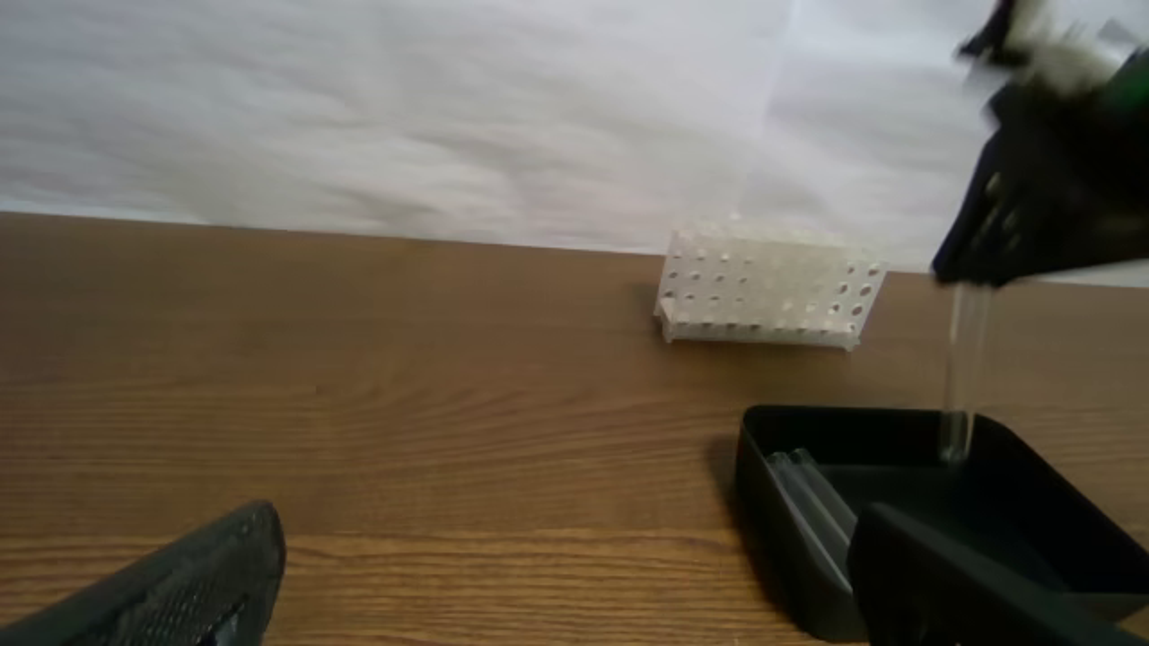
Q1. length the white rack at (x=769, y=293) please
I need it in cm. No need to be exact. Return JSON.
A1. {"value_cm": 19}

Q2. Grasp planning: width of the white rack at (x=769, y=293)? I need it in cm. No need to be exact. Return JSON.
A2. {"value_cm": 10}

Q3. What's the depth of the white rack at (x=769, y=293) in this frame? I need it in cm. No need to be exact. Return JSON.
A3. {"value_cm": 49}

